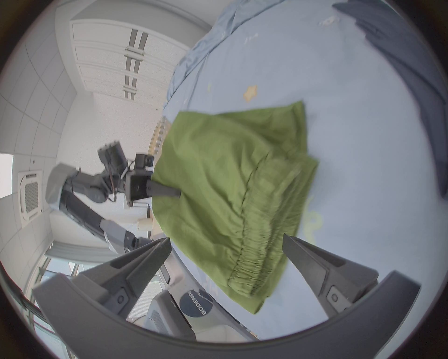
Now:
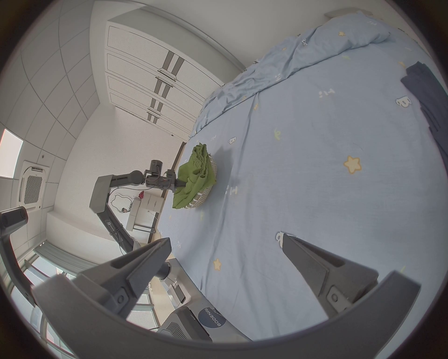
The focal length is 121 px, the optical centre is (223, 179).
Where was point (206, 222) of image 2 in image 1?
hidden
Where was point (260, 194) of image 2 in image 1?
hidden
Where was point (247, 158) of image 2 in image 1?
hidden
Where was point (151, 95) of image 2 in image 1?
[124, 74]
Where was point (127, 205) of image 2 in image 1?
hidden
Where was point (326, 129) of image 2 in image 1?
[239, 70]
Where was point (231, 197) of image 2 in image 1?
hidden
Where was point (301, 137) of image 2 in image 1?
[221, 84]
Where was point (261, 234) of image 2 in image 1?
hidden
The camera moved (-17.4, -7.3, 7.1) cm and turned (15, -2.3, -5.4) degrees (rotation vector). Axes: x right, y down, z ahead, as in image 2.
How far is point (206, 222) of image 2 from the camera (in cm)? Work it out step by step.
Match in image 1: hidden, so can't triangulate
Estimated depth: about 44.9 cm
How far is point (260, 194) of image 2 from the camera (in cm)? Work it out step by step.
Match in image 1: hidden, so can't triangulate
Estimated depth: about 31.3 cm
